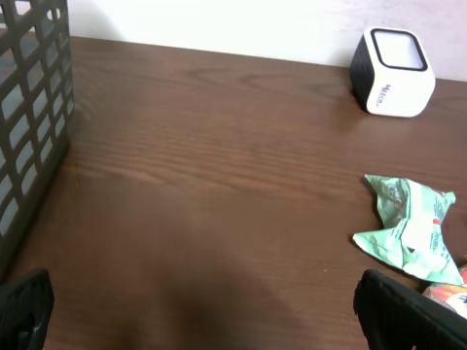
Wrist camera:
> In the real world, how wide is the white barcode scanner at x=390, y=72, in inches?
4.6
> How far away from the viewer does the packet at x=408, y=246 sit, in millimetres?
263
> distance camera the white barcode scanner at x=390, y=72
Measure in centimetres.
41.9
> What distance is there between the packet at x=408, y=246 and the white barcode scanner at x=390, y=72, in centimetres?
26.4
